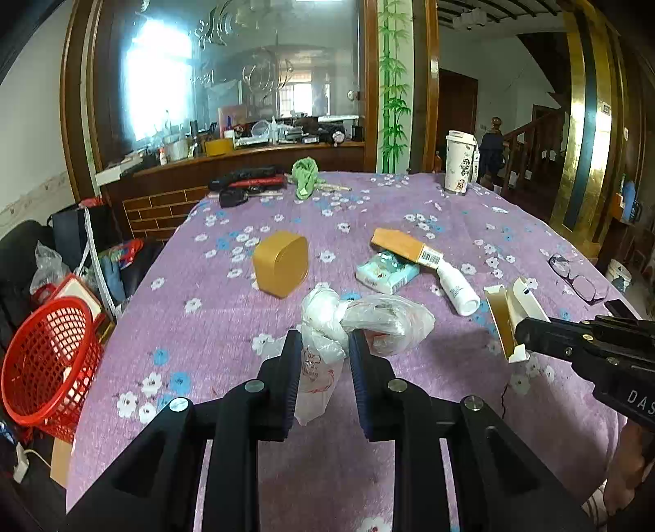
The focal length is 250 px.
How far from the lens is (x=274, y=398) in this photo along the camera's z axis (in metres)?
0.076

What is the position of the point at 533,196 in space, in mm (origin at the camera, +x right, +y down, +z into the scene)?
(2484, -916, 2155)

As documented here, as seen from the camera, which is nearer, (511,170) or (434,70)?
(434,70)

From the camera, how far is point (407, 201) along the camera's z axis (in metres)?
0.557

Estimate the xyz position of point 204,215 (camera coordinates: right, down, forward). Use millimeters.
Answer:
(-263, -122, 487)

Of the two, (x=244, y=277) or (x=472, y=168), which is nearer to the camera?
(x=244, y=277)

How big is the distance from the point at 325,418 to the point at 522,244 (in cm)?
48.4

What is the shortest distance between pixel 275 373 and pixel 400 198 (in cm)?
56.8

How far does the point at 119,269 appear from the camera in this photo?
0.722 meters

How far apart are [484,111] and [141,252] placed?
5.318 m

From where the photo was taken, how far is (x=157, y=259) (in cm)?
35.9

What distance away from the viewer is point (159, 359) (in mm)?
205

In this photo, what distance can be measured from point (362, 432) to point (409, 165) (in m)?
1.140

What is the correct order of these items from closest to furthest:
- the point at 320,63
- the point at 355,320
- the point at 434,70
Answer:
the point at 355,320 → the point at 434,70 → the point at 320,63

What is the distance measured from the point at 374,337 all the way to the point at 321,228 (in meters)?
0.340

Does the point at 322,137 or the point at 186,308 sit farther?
the point at 322,137

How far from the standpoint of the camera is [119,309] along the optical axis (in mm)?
611

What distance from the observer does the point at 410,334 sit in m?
0.110

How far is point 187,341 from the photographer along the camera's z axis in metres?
0.228

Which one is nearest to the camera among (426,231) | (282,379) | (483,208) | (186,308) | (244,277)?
(282,379)

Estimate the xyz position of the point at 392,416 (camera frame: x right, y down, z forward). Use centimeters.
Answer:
(2.1, 4.5, 6.8)

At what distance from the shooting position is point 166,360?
0.205 metres

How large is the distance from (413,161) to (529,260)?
0.827 metres
